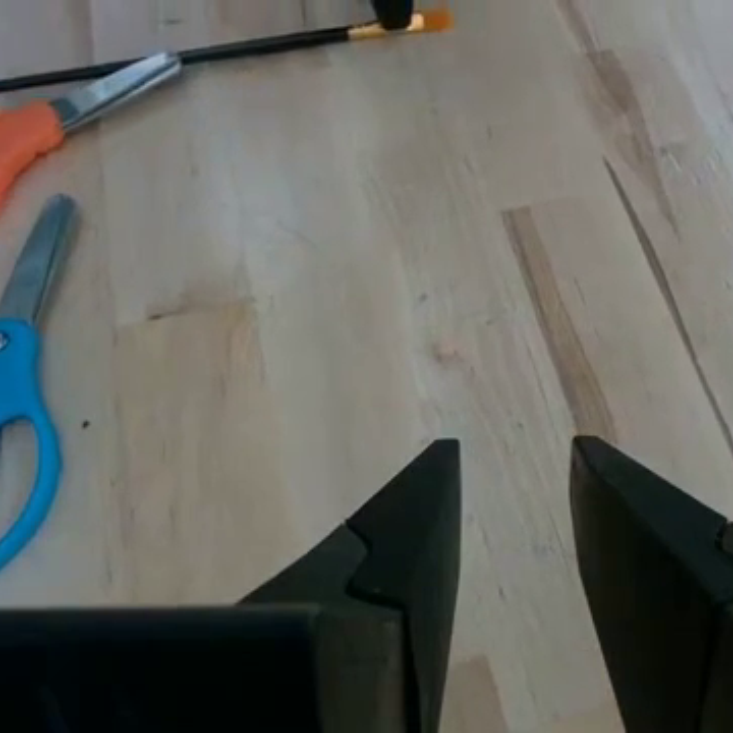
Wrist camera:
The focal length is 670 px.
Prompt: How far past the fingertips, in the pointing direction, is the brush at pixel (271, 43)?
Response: Approx. 7.4 in.

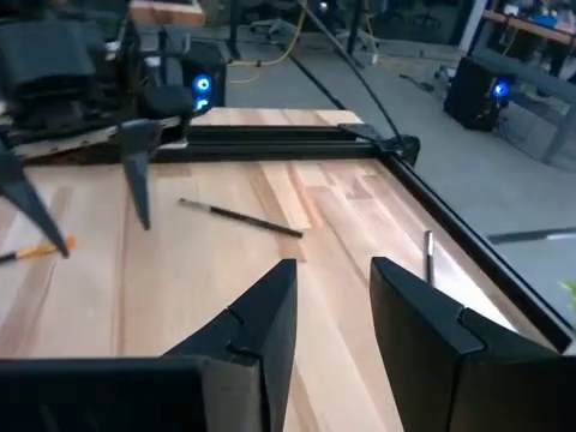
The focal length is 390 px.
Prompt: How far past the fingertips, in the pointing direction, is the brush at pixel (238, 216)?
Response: Approx. 11.8 in.

